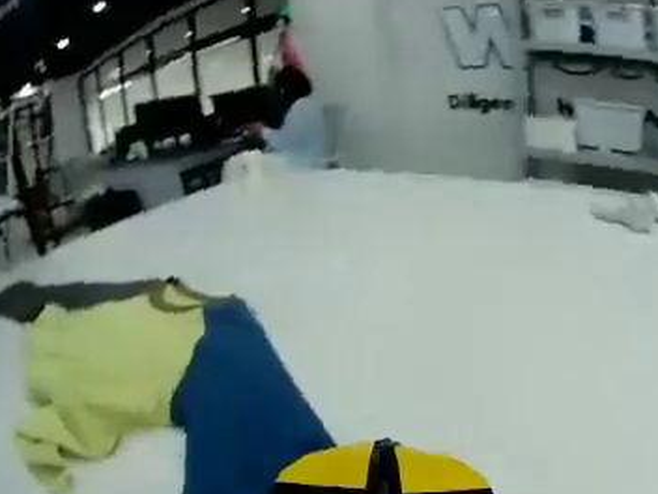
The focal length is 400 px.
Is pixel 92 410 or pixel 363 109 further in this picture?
pixel 363 109

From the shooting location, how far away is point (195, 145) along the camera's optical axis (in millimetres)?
2793

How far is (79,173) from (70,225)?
1.099 metres

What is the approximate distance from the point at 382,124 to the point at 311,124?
0.636 m

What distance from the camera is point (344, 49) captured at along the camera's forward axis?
255.7 centimetres

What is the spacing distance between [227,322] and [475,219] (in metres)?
0.475

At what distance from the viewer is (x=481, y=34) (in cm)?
221.2

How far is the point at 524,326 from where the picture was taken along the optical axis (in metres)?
0.357

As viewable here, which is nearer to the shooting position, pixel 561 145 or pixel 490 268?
pixel 490 268

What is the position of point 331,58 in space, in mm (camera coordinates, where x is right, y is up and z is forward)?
(-7, 1348, 2626)

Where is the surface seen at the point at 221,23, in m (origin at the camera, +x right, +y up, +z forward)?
(-1.281, 2.530, 3.890)

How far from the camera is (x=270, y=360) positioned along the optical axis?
334mm

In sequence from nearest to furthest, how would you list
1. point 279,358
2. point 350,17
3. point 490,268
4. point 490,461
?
1. point 490,461
2. point 279,358
3. point 490,268
4. point 350,17

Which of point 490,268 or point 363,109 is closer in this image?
point 490,268

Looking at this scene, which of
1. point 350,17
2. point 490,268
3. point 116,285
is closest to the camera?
point 490,268

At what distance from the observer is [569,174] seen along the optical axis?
1.986m

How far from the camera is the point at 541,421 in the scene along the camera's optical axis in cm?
24.2

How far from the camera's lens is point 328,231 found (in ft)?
2.236

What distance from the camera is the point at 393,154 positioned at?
2825 mm

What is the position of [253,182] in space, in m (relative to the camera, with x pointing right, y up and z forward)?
(-0.226, 0.191, 1.156)

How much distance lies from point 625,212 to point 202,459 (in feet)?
2.455

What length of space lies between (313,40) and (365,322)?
2751 mm

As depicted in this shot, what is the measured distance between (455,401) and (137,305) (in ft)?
1.317
